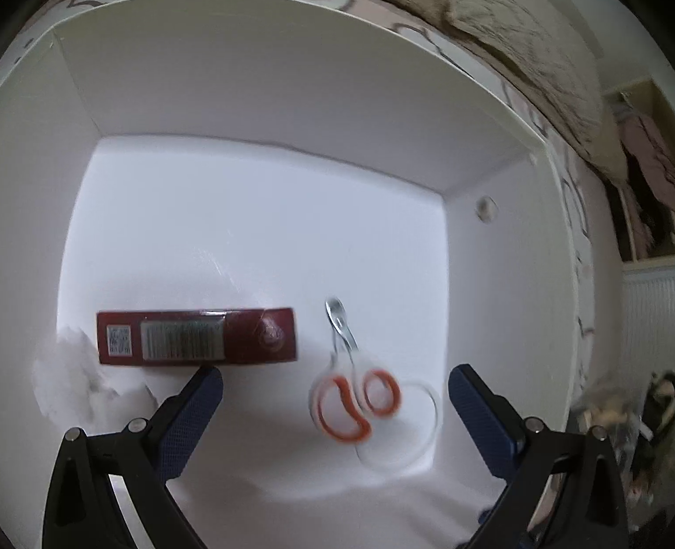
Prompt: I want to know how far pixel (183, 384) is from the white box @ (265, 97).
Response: 17.0 cm

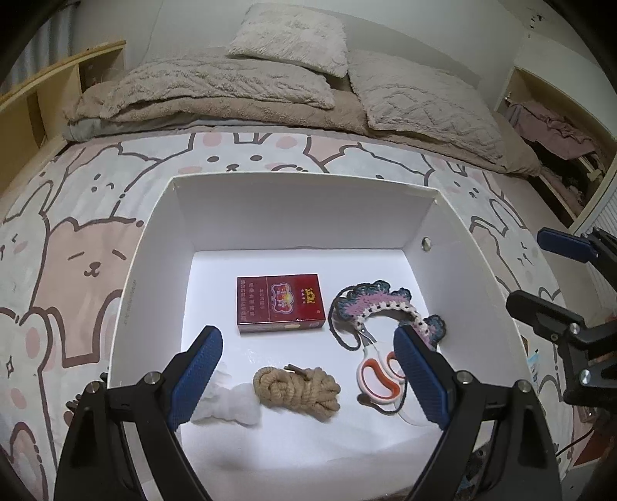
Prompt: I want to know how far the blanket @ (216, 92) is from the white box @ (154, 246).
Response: 52.0 cm

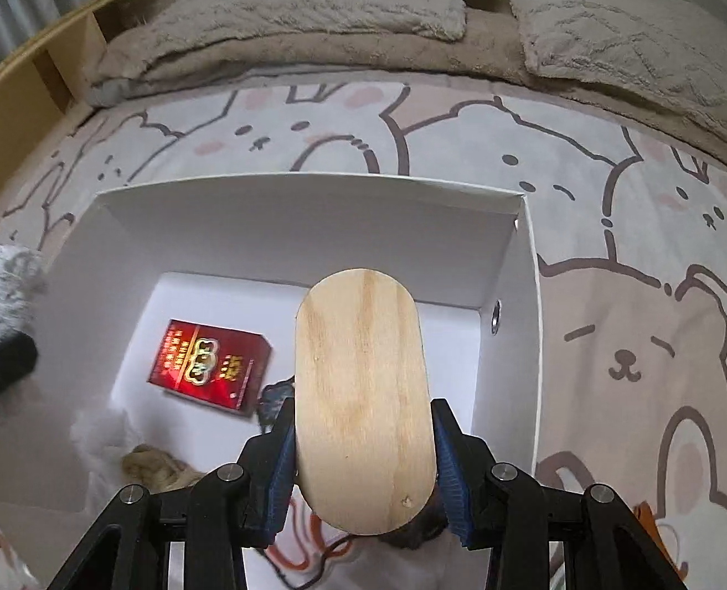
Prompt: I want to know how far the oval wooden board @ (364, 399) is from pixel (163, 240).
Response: 23.5 cm

